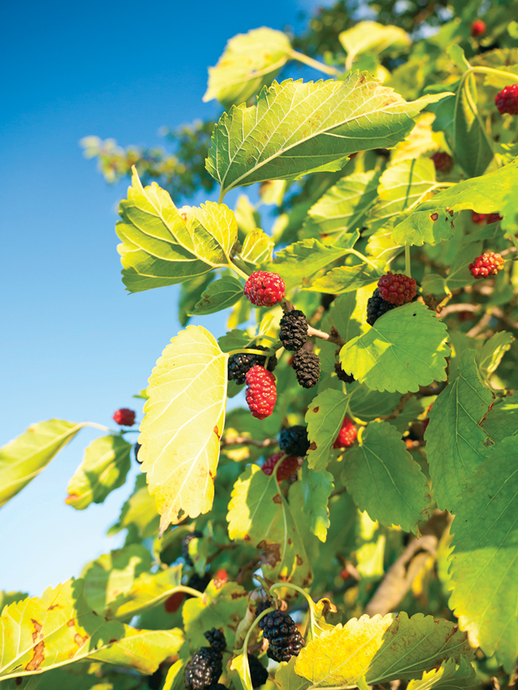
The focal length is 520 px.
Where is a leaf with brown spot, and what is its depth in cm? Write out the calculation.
Location: (268, 526)
Edge pixels: (241, 475), (298, 585)
Apparent size = sqrt((298 - 241)^2 + (585 - 475)^2) = 124 px
Real size: about 5.7 cm
Depth = focal length * real size / apparent size = 520 * 5.7 / 124 = 23.9 cm
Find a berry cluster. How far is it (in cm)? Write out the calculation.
Location: (281, 636)
Edge pixels: (271, 611), (290, 658)
Apparent size = sqrt((290 - 271)^2 + (658 - 611)^2) = 51 px
Real size: about 2.0 cm
Depth = focal length * real size / apparent size = 520 * 2.0 / 51 = 20.4 cm
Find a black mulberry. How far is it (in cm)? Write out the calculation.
Location: (247, 363)
Edge pixels: (228, 371), (273, 354)
Apparent size = sqrt((273 - 228)^2 + (371 - 354)^2) = 48 px
Real size: about 2.0 cm
Depth = focal length * real size / apparent size = 520 * 2.0 / 48 = 21.7 cm
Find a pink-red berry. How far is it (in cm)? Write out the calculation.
Location: (260, 392)
Edge pixels: (257, 364), (263, 419)
Apparent size = sqrt((263 - 257)^2 + (419 - 364)^2) = 55 px
Real size: about 2.1 cm
Depth = focal length * real size / apparent size = 520 * 2.1 / 55 = 19.9 cm
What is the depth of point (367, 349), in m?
0.19
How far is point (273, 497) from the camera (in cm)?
24.7
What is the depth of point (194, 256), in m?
0.20
